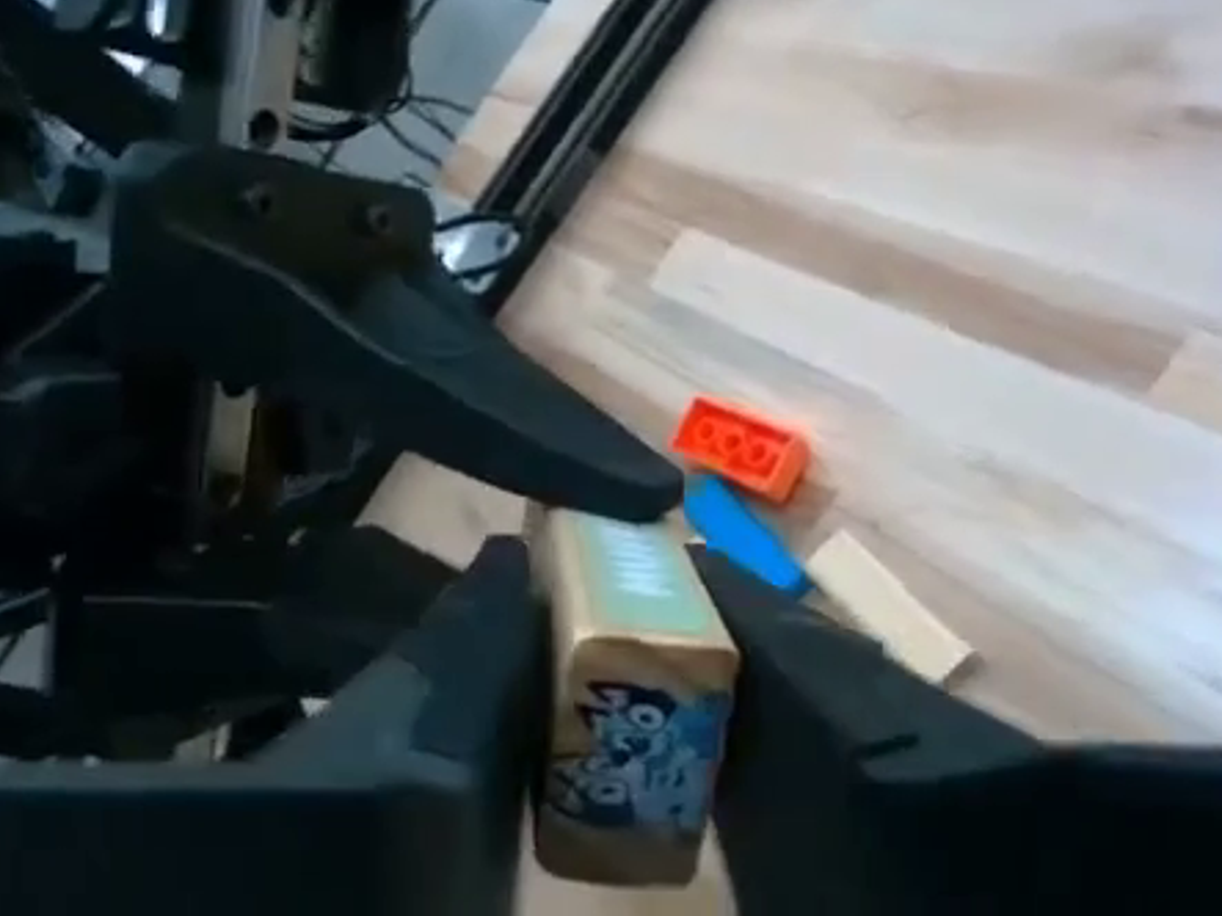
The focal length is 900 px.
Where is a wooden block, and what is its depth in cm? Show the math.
Pixel: (646, 658)
Edge pixels: (555, 698), (732, 695)
Size in pixels = √((732 − 555)² + (698 − 695)²) = 177 px
Actual size ≈ 1.6 cm
Distance from the camera = focal length × actual size ÷ size in pixels = 900 × 1.6 ÷ 177 = 8.1 cm
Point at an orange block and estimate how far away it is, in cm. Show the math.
Pixel: (732, 442)
Edge pixels: (727, 476), (758, 418)
Size in pixels = √((758 − 727)² + (476 − 418)²) = 66 px
Actual size ≈ 3.2 cm
Distance from the camera = focal length × actual size ÷ size in pixels = 900 × 3.2 ÷ 66 = 43.6 cm
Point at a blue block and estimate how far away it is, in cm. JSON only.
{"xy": [743, 531], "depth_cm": 41.0}
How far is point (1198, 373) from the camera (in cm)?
34.2
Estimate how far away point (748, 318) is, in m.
0.484
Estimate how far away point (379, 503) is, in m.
0.611
